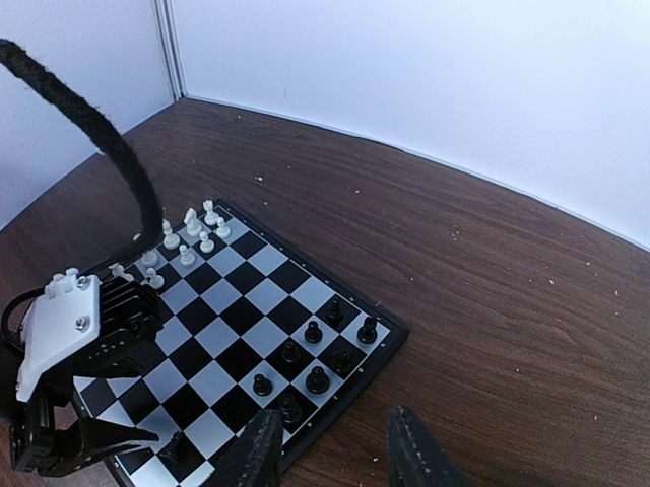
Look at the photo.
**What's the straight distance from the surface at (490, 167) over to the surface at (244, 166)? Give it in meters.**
Approximately 0.387 m.

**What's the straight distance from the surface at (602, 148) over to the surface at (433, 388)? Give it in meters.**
Approximately 0.424 m.

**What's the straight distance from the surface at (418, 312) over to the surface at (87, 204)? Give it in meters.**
Approximately 0.495 m.

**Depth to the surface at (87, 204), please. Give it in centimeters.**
Approximately 44.2 cm.

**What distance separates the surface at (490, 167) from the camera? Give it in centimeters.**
Approximately 50.8 cm.

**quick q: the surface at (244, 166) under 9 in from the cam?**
No.

